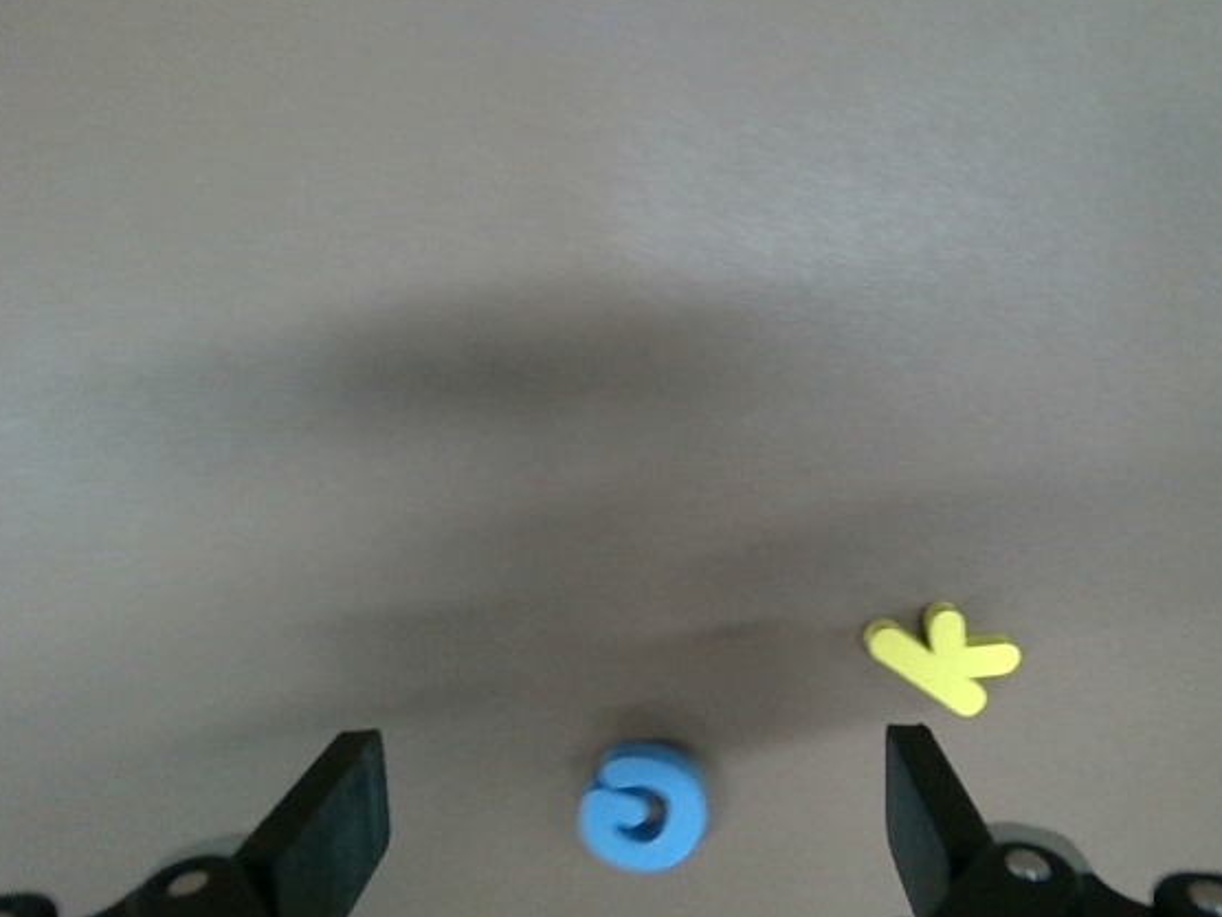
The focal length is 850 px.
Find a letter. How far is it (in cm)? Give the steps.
Position in the image: (640, 805)
Opposite edges: (643, 742), (643, 871)
Span in pixels = 871 - 742 = 129 px
Actual span ≈ 3.4 cm
Depth = focal length * actual span / span in pixels = 850 * 3.4 / 129 = 22.4 cm
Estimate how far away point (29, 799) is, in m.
0.223
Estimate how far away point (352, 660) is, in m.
0.217
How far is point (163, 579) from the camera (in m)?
0.214
